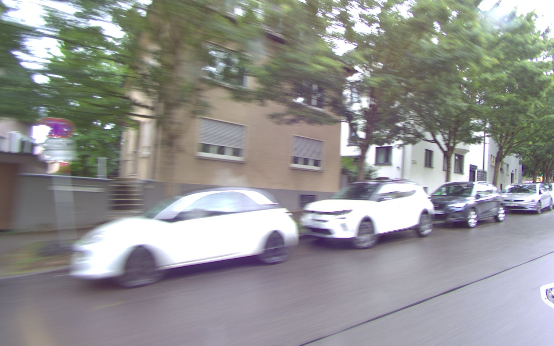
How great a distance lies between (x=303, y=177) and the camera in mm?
14025

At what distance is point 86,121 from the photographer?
7.97 metres

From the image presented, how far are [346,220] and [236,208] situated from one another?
260cm

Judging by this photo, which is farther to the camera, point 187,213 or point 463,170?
point 463,170

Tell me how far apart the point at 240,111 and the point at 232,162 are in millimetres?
2132

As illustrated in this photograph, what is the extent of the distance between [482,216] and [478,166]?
20.8m

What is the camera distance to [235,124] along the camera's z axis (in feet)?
39.4

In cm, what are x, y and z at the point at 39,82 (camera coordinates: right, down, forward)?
(-607, -225, 719)

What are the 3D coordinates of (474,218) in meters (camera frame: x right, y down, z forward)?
(7.78, 1.65, 11.33)

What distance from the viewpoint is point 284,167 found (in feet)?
43.8

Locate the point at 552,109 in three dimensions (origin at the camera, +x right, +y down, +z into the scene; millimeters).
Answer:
(15512, -3565, 16089)

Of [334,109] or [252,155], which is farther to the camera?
[252,155]

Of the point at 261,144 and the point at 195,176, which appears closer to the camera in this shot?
the point at 195,176

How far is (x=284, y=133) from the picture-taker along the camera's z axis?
13361mm

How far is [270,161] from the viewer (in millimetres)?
12907

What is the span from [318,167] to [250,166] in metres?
4.07

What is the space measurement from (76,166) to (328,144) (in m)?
17.8

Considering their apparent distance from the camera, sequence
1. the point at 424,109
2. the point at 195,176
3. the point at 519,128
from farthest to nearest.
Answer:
1. the point at 519,128
2. the point at 424,109
3. the point at 195,176

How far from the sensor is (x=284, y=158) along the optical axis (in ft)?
43.8

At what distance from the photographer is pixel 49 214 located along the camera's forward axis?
860cm

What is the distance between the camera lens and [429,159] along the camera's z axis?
2059 cm

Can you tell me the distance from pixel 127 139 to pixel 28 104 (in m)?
12.6

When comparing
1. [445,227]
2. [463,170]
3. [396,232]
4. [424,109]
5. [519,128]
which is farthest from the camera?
[463,170]
